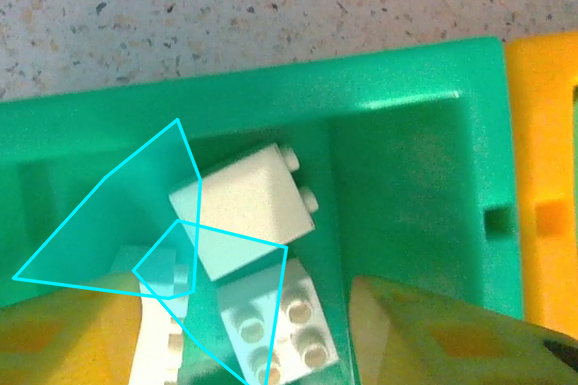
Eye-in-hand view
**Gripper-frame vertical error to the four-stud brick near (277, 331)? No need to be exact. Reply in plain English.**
The TCP, moving up or down in the tool frame to center on the four-stud brick near (277, 331), needs to go 4 centimeters down.

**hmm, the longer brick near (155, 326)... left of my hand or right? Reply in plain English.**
The lateral correction needed for the longer brick near (155, 326) is to the left.

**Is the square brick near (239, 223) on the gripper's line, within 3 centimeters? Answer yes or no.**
yes

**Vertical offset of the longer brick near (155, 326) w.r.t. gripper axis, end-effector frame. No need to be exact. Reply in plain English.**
The gripper's vertical error to the longer brick near (155, 326), expressed in its own frame, is 3 centimeters down.

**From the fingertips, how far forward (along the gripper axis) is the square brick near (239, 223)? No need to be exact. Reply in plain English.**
Along the gripper's pointing direction, the square brick near (239, 223) lies ahead of the fingertips by 4 centimeters.

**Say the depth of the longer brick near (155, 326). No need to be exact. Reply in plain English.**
From the lens, the longer brick near (155, 326) is about 12 centimeters away.

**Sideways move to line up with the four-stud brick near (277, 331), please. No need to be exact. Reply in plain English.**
The TCP must translate sideways to align with the four-stud brick near (277, 331), by 1 centimeter to the right.

